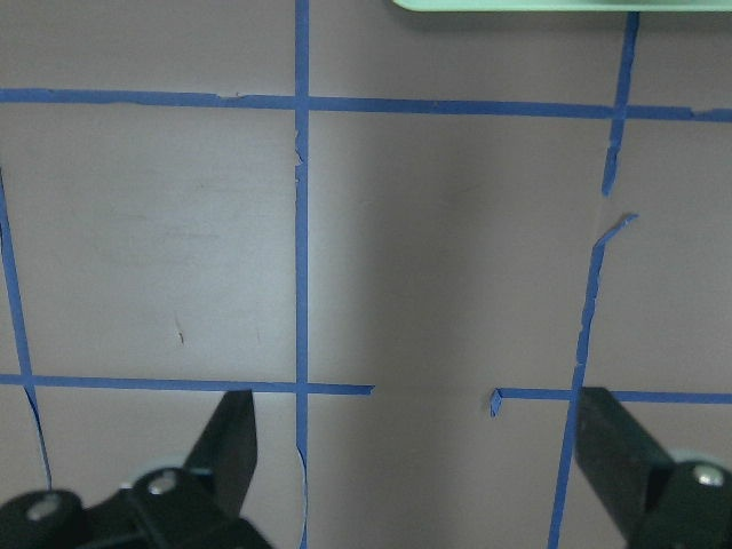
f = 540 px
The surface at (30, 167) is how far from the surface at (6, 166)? Approximately 1.9 centimeters
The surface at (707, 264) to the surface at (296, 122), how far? Approximately 34.8 centimeters
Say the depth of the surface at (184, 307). Approximately 44.7 centimeters
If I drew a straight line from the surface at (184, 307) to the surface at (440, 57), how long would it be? Approximately 28.4 centimeters
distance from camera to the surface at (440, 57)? Approximately 39.1 centimeters
